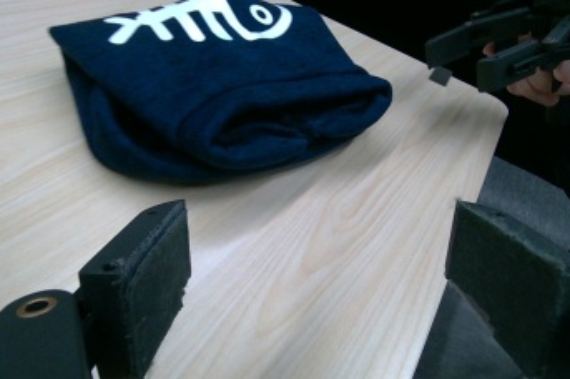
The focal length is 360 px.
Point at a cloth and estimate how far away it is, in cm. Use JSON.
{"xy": [218, 92], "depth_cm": 21.2}
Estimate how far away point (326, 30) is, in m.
0.315
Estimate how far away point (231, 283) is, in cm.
18.2
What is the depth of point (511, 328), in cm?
7.4
